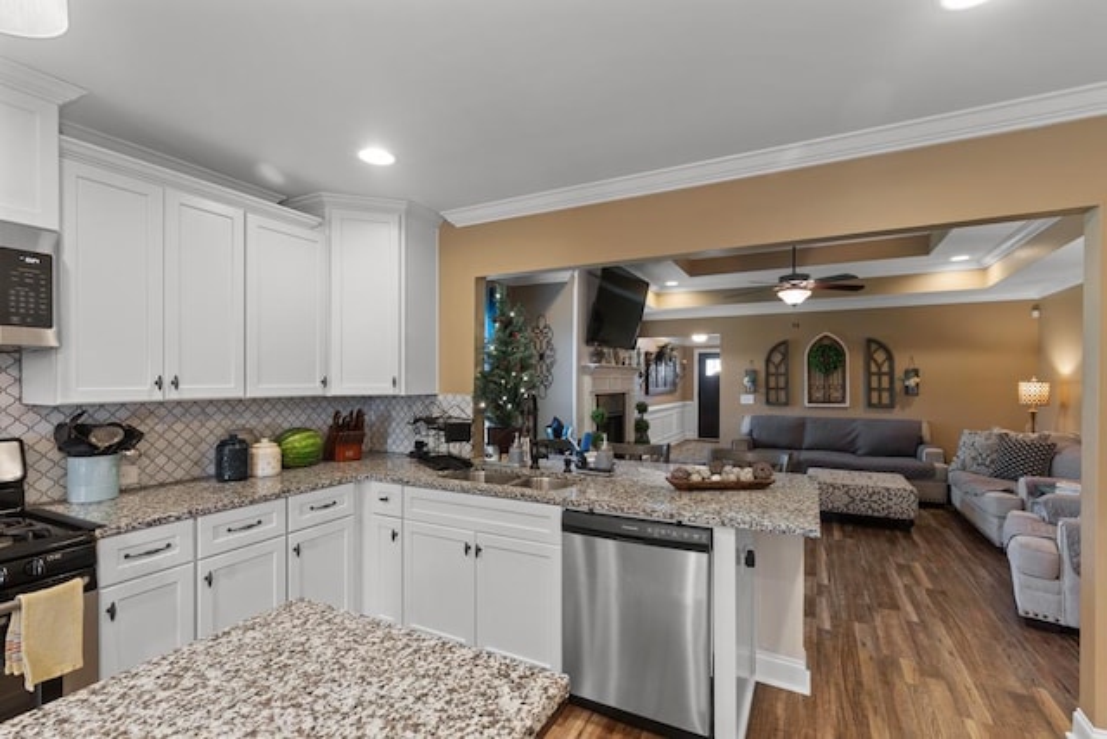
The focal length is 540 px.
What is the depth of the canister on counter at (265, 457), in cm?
302.7
